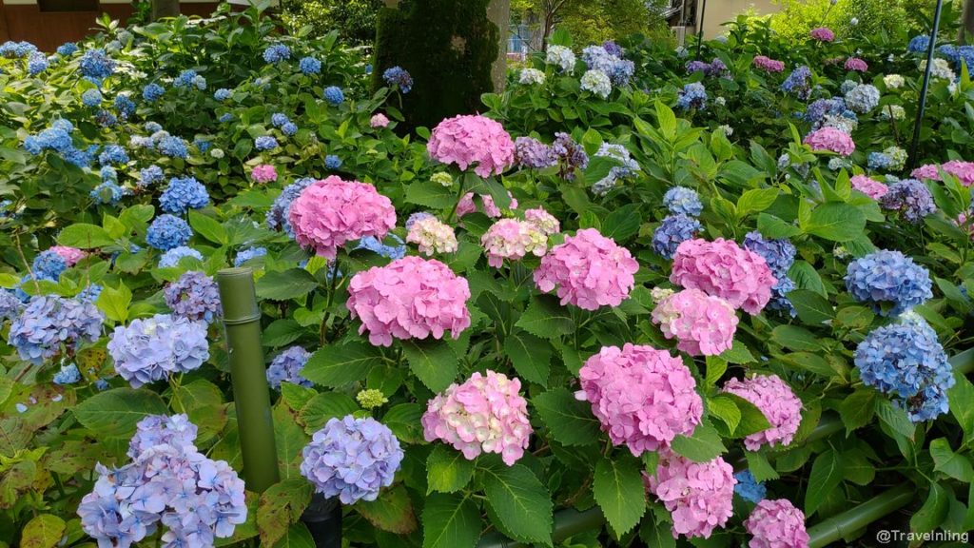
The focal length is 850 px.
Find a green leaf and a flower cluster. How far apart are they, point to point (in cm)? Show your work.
Green leaf: at (118, 411), depth ≈ 127.7 cm
Flower cluster: at (409, 301), depth ≈ 130.6 cm
Gap in the image plane ≈ 46.5 cm
Depth gap = 130.6 − 127.7 = 2.9 cm
Total distance = √(gap in the image plane² + depth gap²) = √(46.5² + 2.9²) = 46.6 cm
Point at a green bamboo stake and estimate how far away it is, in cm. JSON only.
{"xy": [249, 379], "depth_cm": 119.6}
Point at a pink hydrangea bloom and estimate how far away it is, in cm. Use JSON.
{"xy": [640, 396], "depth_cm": 122.4}
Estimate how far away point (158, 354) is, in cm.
123.0
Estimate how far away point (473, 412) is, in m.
1.234
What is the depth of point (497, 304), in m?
1.658
